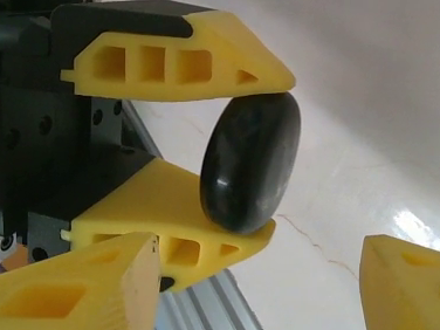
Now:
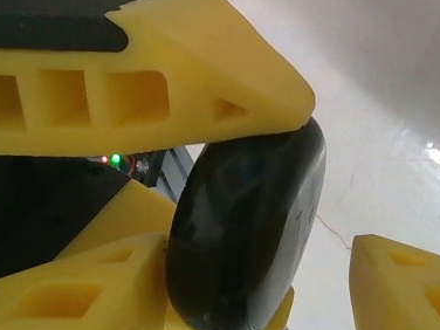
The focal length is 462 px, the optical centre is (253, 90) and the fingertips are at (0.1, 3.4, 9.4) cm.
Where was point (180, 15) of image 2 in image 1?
[219, 23]
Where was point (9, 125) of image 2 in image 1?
[115, 79]
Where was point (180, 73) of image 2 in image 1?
[221, 53]
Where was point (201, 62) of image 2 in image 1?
[234, 47]
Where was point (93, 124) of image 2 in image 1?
[165, 81]
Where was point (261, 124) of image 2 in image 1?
[265, 87]
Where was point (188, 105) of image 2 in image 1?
[223, 73]
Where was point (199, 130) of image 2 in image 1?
[227, 89]
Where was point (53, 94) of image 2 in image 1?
[144, 61]
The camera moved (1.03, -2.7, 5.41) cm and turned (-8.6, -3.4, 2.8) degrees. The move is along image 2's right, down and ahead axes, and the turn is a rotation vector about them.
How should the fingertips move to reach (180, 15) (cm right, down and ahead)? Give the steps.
In image 1: (219, 23)
Lens distortion: small
Without the rotation = (219, 23) rotated by (8.6, 3.4, -2.8) degrees = (241, -48)
Shift in y = -48 - 15 = -63 px
Pixels from centre = -48 - 90 = -138 px
Depth = (focal length * move down - pixels from centre * move ahead) / shift = (462 * (-2.7) - (-138) * 5.41) / (-63) = (-1247.4 - (-746.58)) / (-63) = -500.82 / (-63) = 7.9 cm
Right of the camera = (x - centre x) * depth / focal length = (180 - 253) * 7.9 / 462 = -1.2 cm
Down from the camera = (y - centre y) * depth / focal length = (15 - 90) * 7.9 / 462 = -1.3 cm
Offset = (right, down, depth) - fingertips = (-1.2, -1.3, 7.9) - (0.1, 3.4, 9.4) = (-1.3, -4.7, -1.5) cm
Between the fingers? no
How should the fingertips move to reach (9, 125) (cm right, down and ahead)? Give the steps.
In image 1: (115, 79)
Lens distortion: small
Without the rotation = (115, 79) rotated by (8.6, 3.4, -2.8) degrees = (141, 16)
Shift in x = 141 - 9 = 132 px
Pixels from centre = 141 - 253 = -112 px
Depth = (focal length * move right - pixels from centre * move ahead) / shift = (462 * 1.03 - (-112) * 5.41) / 132 = (475.86 - (-605.92)) / 132 = 1081.78 / 132 = 8.2 cm
Right of the camera = (x - centre x) * depth / focal length = (9 - 253) * 8.2 / 462 = -4.3 cm
Down from the camera = (y - centre y) * depth / focal length = (125 - 90) * 8.2 / 462 = 0.6 cm
Offset = (right, down, depth) - fingertips = (-4.3, 0.6, 8.2) - (0.1, 3.4, 9.4) = (-4.4, -2.8, -1.2) cm
Between the fingers? no
